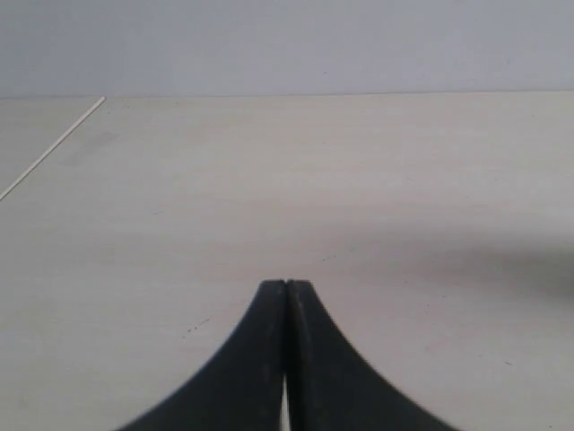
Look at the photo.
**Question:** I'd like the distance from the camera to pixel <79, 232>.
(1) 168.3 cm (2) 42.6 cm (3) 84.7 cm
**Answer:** 2

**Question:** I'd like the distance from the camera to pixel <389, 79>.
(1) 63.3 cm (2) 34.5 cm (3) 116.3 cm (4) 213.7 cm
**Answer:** 1

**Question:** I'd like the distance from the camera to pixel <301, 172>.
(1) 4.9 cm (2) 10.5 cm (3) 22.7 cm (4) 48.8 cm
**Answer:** 4

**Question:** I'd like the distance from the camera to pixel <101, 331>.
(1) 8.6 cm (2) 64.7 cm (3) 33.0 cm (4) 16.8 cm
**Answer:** 3

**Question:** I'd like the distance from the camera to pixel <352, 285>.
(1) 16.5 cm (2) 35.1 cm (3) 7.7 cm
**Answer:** 2

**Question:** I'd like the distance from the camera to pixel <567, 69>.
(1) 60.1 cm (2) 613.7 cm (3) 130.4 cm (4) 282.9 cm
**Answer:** 1

